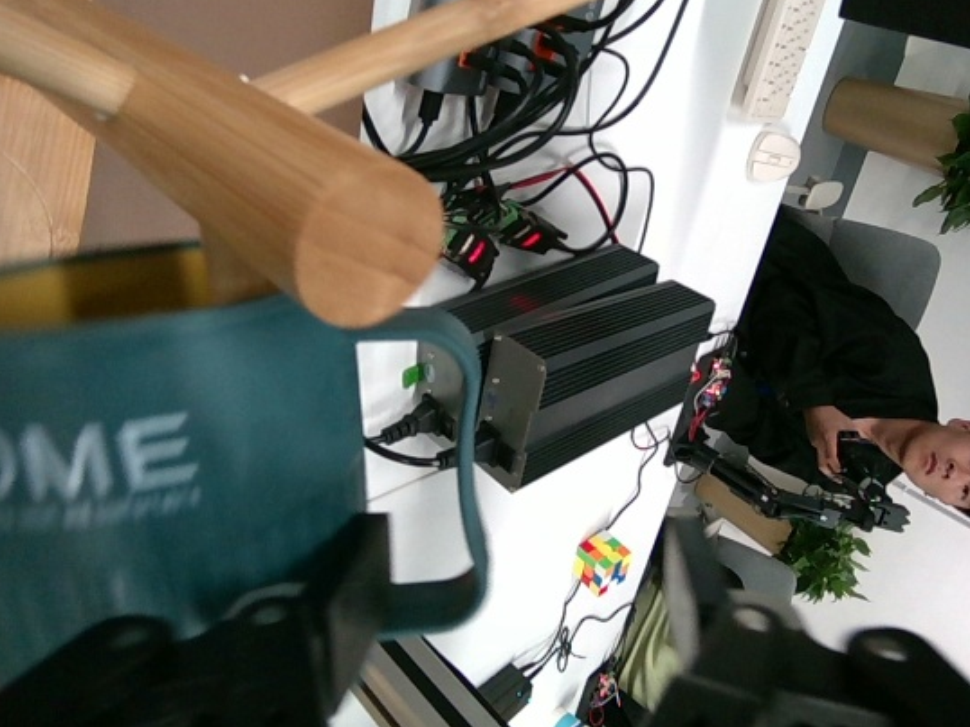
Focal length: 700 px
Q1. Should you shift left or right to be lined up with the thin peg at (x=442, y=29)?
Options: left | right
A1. left

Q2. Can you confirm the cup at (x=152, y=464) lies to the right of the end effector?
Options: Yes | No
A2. No

